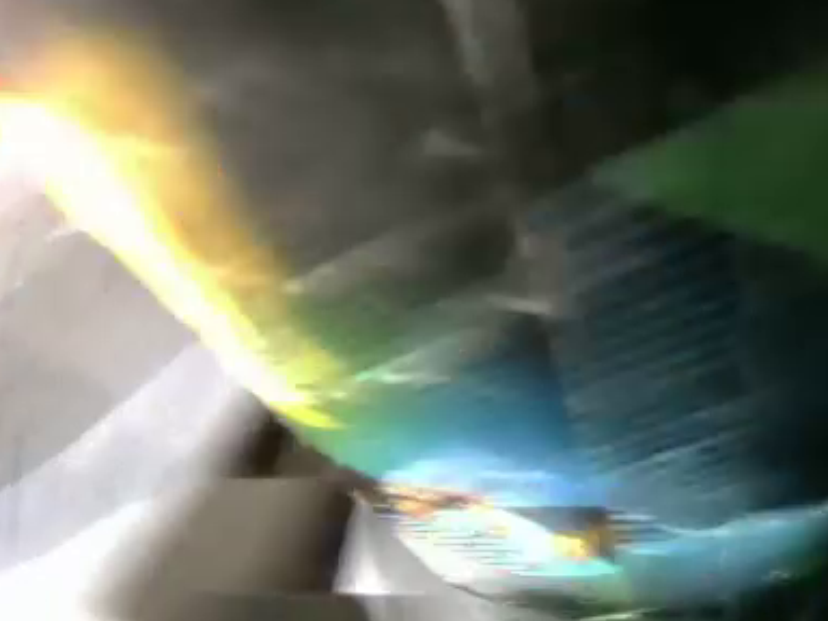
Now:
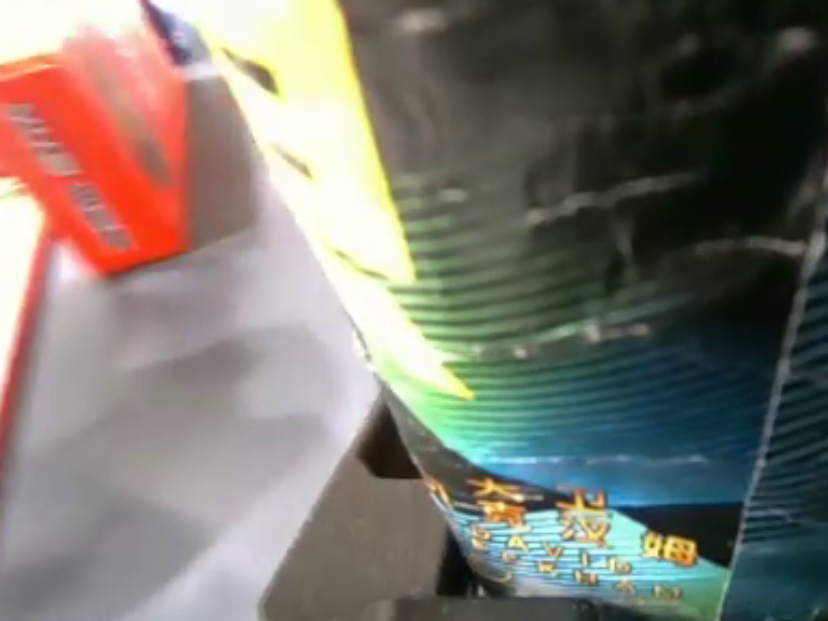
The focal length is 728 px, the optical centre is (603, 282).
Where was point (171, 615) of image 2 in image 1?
[67, 477]
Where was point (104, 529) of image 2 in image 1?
[9, 392]
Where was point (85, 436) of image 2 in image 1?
[1, 301]
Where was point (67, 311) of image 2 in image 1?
[0, 182]
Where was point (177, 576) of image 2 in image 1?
[79, 438]
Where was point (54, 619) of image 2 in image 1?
out of view
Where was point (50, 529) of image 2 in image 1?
out of view
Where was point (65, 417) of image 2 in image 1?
out of view
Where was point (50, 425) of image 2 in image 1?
out of view
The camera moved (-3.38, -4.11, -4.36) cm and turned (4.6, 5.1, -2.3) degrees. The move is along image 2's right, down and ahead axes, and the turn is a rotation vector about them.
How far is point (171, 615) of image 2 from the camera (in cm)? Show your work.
In image 1: (67, 477)
Lens distortion: small
Corrected for the turn = (67, 477) rotated by (-4.6, -5.1, 2.3) degrees = (-66, 533)
Shift in x = -66 - 171 = -237 px
Pixels from centre = -66 - 603 = -669 px
Depth = (focal length * move right - pixels from centre * move ahead) / shift = (728 * (-3.38) - (-669) * (-4.36)) / (-237) = (-2460.64 - 2916.84) / (-237) = -5377.48 / (-237) = 22.7 cm
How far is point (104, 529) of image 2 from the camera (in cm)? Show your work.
In image 1: (9, 392)
Lens distortion: small
Corrected for the turn = (9, 392) rotated by (-4.6, -5.1, 2.3) degrees = (-124, 437)
Shift in x = -124 - 104 = -228 px
Pixels from centre = -124 - 603 = -727 px
Depth = (focal length * move right - pixels from centre * move ahead) / shift = (728 * (-3.38) - (-727) * (-4.36)) / (-228) = (-2460.64 - 3169.72) / (-228) = -5630.36 / (-228) = 24.7 cm
